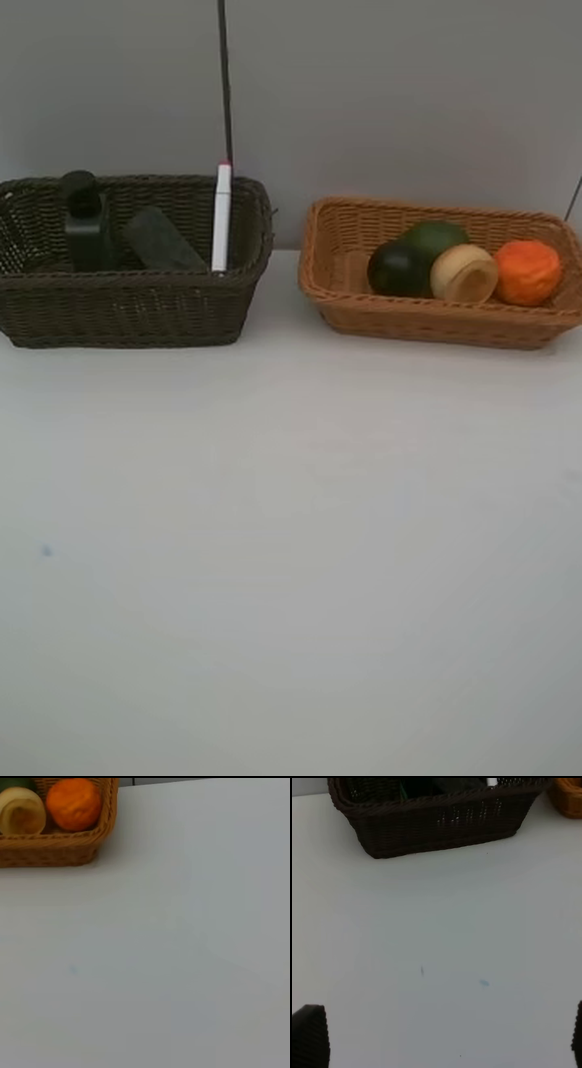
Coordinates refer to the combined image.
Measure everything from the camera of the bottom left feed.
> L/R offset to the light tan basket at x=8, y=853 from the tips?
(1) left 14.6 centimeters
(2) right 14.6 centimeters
1
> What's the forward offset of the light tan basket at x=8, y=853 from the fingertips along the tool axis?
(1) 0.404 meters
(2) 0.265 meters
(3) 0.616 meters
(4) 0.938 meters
1
